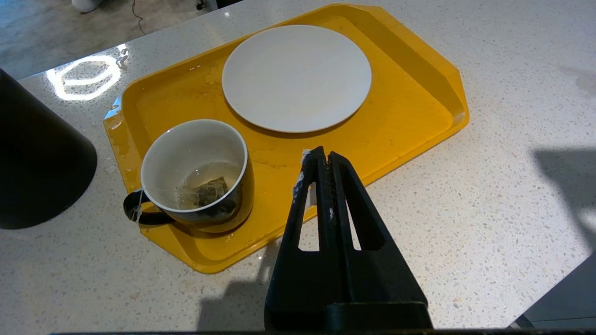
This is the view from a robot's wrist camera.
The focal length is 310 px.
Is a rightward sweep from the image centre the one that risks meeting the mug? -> no
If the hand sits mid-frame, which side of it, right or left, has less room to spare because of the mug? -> left
